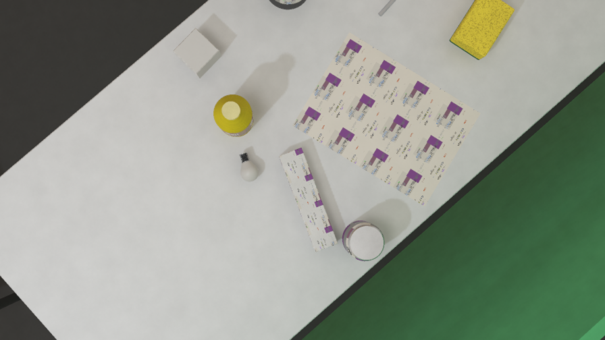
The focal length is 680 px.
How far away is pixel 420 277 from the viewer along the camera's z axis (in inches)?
70.64

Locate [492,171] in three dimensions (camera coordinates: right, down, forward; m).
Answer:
(0.621, 0.006, 2.221)

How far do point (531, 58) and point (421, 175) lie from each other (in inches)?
12.31

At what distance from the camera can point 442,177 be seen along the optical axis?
1303mm

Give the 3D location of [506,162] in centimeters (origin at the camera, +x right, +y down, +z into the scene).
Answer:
(65.7, -2.5, 218.6)

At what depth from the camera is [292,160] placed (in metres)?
1.25

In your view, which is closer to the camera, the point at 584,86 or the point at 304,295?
the point at 304,295

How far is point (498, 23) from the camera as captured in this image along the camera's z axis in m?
1.27

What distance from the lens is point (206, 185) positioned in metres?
1.28

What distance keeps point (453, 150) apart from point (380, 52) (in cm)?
23.4

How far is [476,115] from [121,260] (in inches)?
28.69

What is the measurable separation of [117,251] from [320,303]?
1.292 ft

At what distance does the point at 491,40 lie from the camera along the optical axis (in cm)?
127.2

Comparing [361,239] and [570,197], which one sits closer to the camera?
[361,239]

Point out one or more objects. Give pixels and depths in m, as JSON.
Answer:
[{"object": "bulb", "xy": [248, 168], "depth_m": 1.254}, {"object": "bottle", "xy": [233, 115], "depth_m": 1.120}, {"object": "jar", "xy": [363, 240], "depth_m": 1.200}, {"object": "cube", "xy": [197, 52], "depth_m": 1.227}]

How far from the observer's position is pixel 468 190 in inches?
87.67

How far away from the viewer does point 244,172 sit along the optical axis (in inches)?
49.38

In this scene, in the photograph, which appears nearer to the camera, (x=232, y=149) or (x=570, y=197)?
(x=232, y=149)
